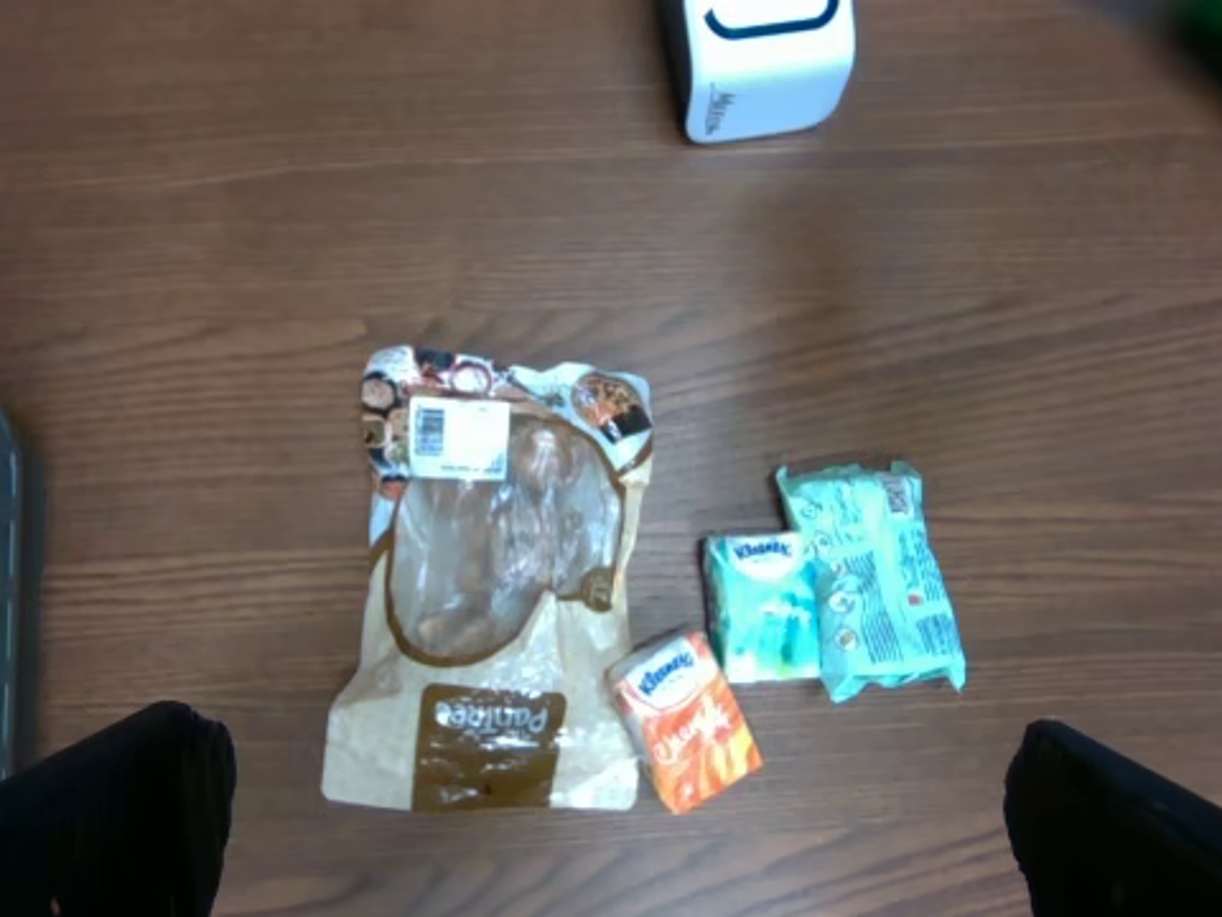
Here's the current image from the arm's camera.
Seen from the camera, does reaching the barcode label at [456, 429] from its right put the hand between the white barcode scanner at [762, 52] and the barcode label at [456, 429]?
yes

If the image is covered over from the bottom upward, is the barcode label at [456, 429] hidden before the white barcode scanner at [762, 52]?
yes

If I want a cropped picture showing the barcode label at [456, 429] without the white barcode scanner at [762, 52], should I cut from the right or left side?
right

